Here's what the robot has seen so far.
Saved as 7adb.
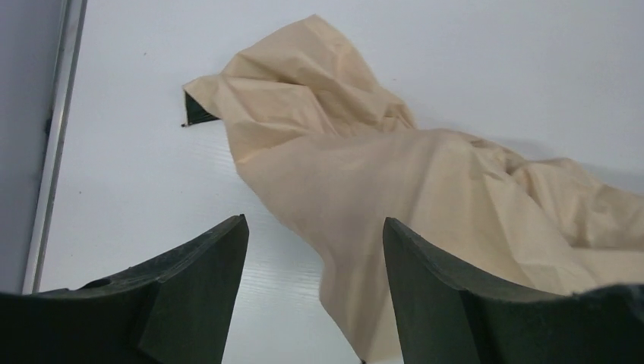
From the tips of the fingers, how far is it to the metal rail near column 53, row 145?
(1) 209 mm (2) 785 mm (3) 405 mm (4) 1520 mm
3
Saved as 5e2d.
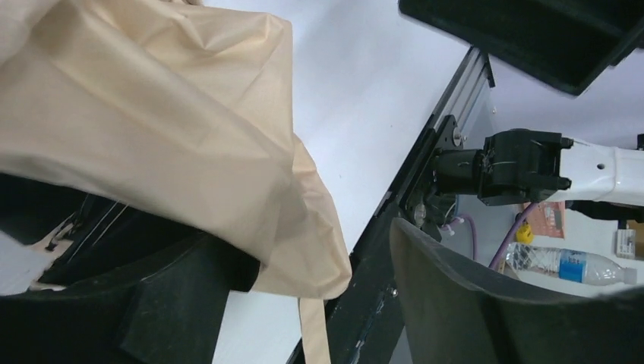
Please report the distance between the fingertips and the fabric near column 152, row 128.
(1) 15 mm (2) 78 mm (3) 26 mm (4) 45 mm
2
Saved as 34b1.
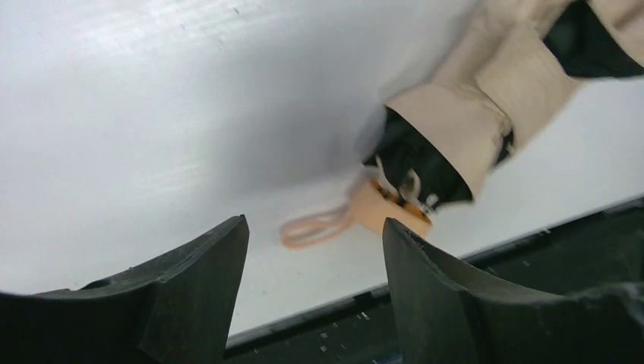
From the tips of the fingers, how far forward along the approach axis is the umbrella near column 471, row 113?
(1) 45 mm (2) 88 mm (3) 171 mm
1
